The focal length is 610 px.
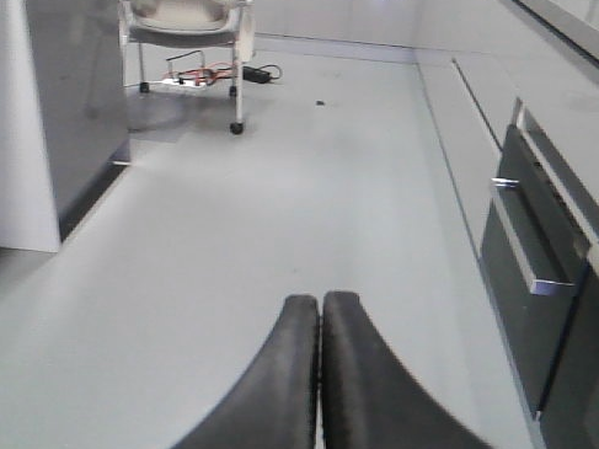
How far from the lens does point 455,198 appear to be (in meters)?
2.205

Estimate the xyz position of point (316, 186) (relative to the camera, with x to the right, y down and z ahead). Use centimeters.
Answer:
(6.3, -14.0, 222.7)

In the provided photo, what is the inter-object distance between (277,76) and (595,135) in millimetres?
2615

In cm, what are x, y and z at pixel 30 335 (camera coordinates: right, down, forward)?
(-63.0, 25.8, 147.4)

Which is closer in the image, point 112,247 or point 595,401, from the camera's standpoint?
point 595,401

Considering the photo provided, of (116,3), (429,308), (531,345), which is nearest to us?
(531,345)

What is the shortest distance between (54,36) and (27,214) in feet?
1.620

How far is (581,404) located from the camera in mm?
960

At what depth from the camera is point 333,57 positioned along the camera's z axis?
3.865m

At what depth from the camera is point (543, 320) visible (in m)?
1.151

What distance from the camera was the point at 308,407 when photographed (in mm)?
81

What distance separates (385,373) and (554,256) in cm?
110.1

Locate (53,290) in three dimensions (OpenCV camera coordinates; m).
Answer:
(-0.636, 0.171, 1.621)

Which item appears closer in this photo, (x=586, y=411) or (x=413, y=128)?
(x=586, y=411)

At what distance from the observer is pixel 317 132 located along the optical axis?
2.705 m

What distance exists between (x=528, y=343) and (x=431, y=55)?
6.907 feet

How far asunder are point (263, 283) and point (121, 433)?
22.44 inches

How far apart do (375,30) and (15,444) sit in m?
3.215

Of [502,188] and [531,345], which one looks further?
[502,188]

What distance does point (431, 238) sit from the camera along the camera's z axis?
1.960m

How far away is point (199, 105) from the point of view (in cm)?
290.7

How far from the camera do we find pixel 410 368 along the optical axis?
144.5 centimetres

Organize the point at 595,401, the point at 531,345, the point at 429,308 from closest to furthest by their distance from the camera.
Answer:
the point at 595,401 → the point at 531,345 → the point at 429,308
